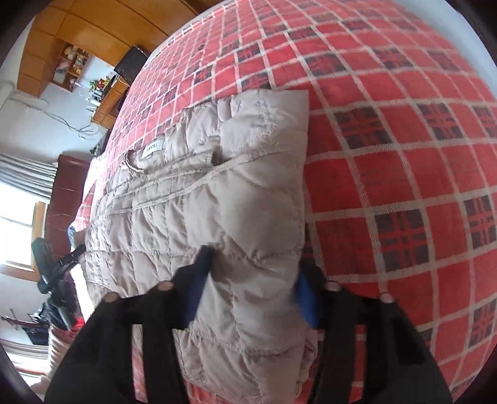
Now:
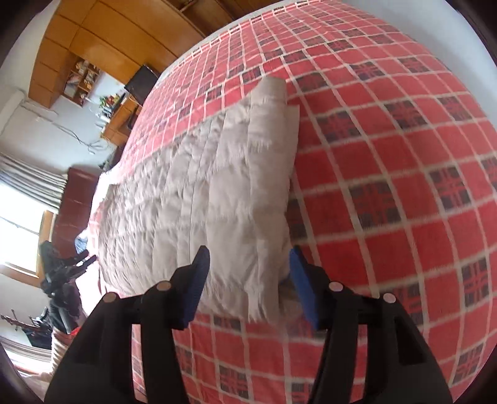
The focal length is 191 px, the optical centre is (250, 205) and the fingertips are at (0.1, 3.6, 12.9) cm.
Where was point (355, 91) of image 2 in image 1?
[381, 82]
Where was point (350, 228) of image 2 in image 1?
[373, 271]
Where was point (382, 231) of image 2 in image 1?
[407, 273]
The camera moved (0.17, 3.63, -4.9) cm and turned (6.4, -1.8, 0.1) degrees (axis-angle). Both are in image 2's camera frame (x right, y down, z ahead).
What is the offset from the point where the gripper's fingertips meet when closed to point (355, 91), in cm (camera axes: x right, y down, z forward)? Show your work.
Match in image 1: (381, 82)
Lens distortion: too large to triangulate
Depth by eye ≈ 18.3 cm
Right of the camera ≈ 13.4 cm
Down from the camera ≈ -14.4 cm
From the fingertips = (right, down, depth) - fingertips = (13.4, -14.4, 18.3) - (0.1, 3.6, 12.9) = (13.3, -18.0, 5.4) cm
Is that point where the fingertips would close? no
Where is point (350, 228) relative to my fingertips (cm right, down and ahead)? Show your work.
Match in image 1: (373, 271)
Lens distortion: too large to triangulate
Depth by eye ≈ 15.0 cm
Right of the camera ≈ 8.8 cm
Down from the camera ≈ 2.0 cm
From the fingertips = (right, down, depth) - fingertips = (8.8, 2.0, 15.0) - (0.1, 3.6, 12.9) = (8.7, -1.6, 2.1) cm
Is that point where the fingertips would close? no
